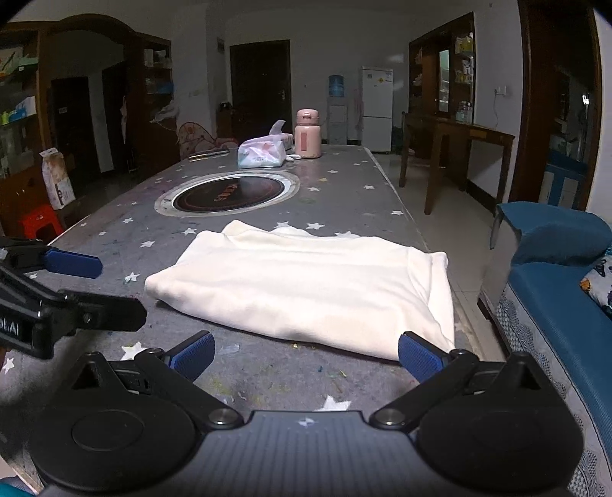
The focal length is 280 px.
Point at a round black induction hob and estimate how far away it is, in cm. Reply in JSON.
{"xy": [224, 194], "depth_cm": 56.5}
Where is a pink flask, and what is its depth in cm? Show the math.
Position in the image: (306, 133)
Opposite edges: (294, 133), (321, 133)
Size in the image = 321 - 294 = 27 px
Physical size ~ 7.9 cm
Depth = focal length * physical size / size in the image = 280 * 7.9 / 27 = 81.9 cm
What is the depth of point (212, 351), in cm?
12.2
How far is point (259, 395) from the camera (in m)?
0.18
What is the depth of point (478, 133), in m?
1.74
